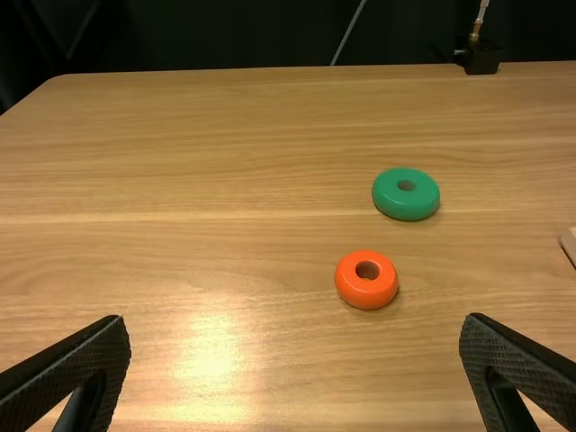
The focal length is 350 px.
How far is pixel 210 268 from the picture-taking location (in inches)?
10.64

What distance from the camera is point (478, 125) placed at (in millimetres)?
419

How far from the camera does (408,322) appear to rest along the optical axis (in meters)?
0.232

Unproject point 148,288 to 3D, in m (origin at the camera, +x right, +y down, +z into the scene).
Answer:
(-0.104, 0.055, 0.258)

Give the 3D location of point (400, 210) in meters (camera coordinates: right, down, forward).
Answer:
(0.092, -0.004, 0.294)

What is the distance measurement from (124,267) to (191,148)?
6.79 inches

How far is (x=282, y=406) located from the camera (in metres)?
0.196

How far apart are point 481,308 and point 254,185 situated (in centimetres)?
21.7

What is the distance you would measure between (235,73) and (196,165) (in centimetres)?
25.3

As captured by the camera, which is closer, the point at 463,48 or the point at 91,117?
the point at 91,117

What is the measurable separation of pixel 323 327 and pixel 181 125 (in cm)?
31.8

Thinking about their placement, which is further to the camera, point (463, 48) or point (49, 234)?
point (463, 48)

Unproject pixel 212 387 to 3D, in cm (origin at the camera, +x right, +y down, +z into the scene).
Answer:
(-4.6, 10.1, 20.4)

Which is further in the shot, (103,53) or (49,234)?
(103,53)

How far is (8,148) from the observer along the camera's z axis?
0.409 m

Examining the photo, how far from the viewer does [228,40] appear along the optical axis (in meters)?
0.609

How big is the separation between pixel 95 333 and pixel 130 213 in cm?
27.0

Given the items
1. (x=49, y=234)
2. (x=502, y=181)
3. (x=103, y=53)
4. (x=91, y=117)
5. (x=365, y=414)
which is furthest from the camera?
(x=103, y=53)

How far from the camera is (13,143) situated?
41.8 centimetres

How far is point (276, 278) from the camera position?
10.29 inches

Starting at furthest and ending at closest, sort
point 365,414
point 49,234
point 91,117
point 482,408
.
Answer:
point 91,117, point 49,234, point 365,414, point 482,408

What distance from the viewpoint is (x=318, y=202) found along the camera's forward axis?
0.323 meters

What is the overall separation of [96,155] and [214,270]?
23.0 cm
